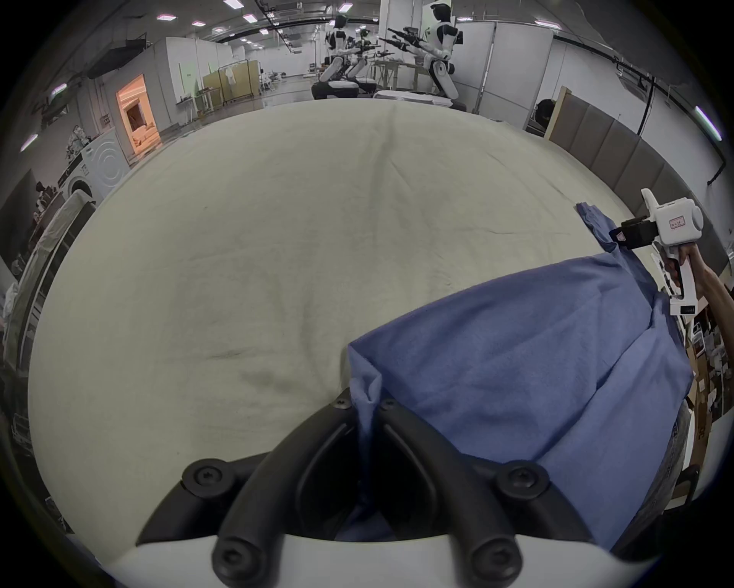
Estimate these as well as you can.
Comparing how far pixel (393, 295) and pixel (497, 240) are from the camera, the nearer is pixel (393, 295).
Of pixel (300, 199) and pixel (204, 351), the more remote from the camera is pixel (300, 199).
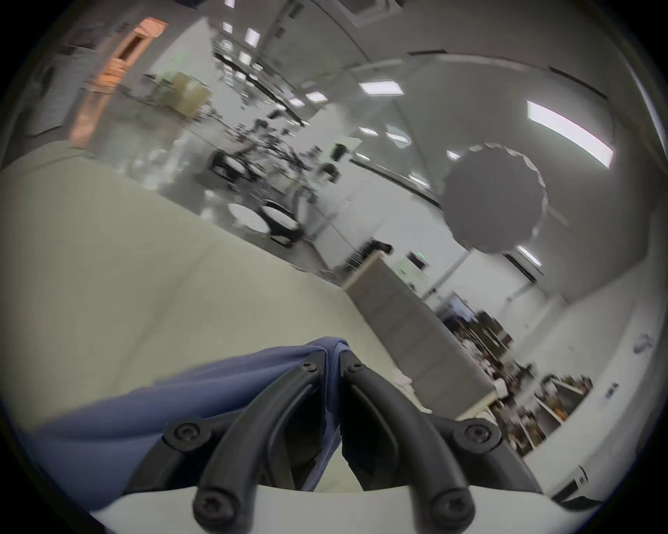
Comparing how far pixel (300, 223) and pixel (316, 332) are from the camera, the nearer is pixel (316, 332).
Of pixel (476, 134) and pixel (438, 138), the more remote from the camera is pixel (438, 138).
